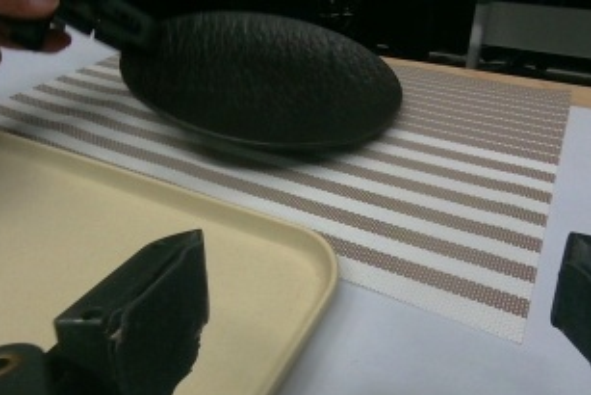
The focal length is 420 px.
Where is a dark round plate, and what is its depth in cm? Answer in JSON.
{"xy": [262, 81], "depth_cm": 35.9}
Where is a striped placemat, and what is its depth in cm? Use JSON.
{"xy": [424, 205], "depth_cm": 24.7}
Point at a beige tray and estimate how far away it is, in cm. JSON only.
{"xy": [45, 216], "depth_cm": 24.1}
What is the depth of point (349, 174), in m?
0.272
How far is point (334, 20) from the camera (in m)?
1.691
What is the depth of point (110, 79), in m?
0.398
